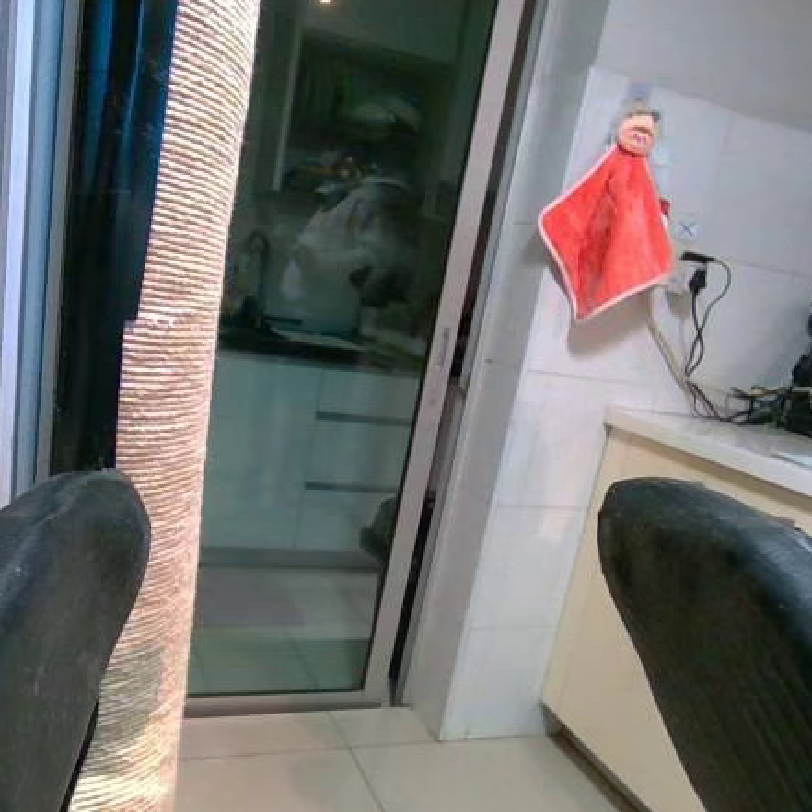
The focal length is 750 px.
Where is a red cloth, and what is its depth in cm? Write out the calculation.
Location: (604, 229)
Opposite edges: (586, 175), (633, 294)
Span in pixels = √((633 - 586)² + (294 - 175)²) = 128 px
Physical span ≈ 20.1 cm
Distance from the camera = focal length × physical span / span in pixels = 750 × 20.1 / 128 = 117.8 cm
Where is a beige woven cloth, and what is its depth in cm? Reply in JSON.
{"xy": [162, 453], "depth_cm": 15.2}
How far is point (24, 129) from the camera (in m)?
0.127
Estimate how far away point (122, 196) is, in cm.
13.4
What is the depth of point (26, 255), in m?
0.132
